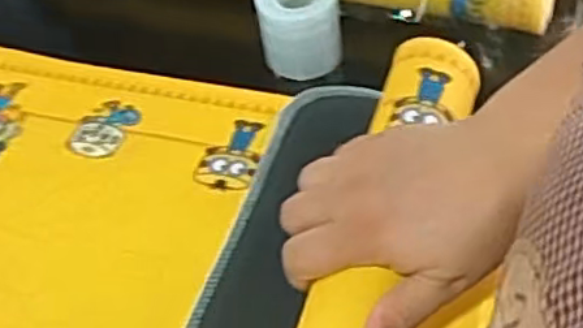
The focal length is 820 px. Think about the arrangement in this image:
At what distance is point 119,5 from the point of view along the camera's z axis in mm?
852

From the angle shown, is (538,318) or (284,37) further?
(284,37)

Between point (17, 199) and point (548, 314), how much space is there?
41.5 cm

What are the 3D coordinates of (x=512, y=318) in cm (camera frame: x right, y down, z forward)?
(7.4, 5.2, 27.3)

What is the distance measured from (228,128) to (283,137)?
4.3cm

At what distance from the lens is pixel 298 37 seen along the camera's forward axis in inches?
25.20

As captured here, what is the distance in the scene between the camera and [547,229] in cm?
25.7

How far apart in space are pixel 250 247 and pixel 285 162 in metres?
0.066

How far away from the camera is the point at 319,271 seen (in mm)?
430

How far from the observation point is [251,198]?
540 millimetres

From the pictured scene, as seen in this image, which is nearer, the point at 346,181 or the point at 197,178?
the point at 346,181

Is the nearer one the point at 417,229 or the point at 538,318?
the point at 538,318

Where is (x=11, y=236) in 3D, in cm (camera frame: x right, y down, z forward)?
(-17.5, 4.4, 54.7)

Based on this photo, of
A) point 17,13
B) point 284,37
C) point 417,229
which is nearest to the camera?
point 417,229

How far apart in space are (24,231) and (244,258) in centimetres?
14.5

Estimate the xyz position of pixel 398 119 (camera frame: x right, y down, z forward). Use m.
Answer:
(0.065, -0.027, 0.489)

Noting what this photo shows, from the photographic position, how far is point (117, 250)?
21.09 inches

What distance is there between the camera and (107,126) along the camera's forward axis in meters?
0.601

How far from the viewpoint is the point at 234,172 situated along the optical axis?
0.559m

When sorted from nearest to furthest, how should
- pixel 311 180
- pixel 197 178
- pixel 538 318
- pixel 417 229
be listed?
pixel 538 318, pixel 417 229, pixel 311 180, pixel 197 178

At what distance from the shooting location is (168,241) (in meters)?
0.537

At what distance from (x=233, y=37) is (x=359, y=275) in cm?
48.6

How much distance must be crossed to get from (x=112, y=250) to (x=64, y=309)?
0.045m
